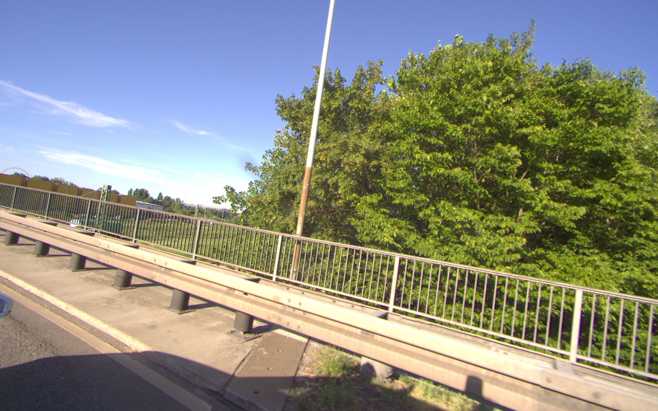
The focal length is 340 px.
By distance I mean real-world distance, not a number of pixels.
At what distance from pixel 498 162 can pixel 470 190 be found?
176 cm

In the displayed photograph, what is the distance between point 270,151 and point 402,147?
347 inches

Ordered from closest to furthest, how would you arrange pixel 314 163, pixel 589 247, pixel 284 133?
pixel 314 163, pixel 589 247, pixel 284 133

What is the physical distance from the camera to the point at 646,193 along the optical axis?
7.88 meters

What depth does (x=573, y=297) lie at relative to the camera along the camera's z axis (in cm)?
629

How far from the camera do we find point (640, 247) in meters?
8.42

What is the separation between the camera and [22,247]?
22.4 ft

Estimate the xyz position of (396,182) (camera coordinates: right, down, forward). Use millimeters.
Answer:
(1455, -678, 7480)

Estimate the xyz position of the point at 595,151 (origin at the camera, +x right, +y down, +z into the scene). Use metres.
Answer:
(5.31, -1.22, 6.79)

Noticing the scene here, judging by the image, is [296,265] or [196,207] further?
[196,207]

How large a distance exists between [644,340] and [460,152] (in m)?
5.67

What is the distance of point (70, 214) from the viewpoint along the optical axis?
36.2 ft

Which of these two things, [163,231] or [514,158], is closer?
[514,158]

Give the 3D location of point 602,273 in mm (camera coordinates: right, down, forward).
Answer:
(5709, 1195, 7081)

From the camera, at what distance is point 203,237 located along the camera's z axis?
7.96m

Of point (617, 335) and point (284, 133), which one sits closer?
point (617, 335)

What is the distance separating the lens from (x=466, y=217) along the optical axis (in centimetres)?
656

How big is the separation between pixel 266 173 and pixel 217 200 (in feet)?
6.91

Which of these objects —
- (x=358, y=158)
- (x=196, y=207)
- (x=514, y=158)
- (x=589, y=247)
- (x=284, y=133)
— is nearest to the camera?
(x=514, y=158)

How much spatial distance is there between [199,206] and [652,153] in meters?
76.4

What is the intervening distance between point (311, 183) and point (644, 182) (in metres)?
6.73

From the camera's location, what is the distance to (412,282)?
6654 millimetres

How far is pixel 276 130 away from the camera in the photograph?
15551 millimetres
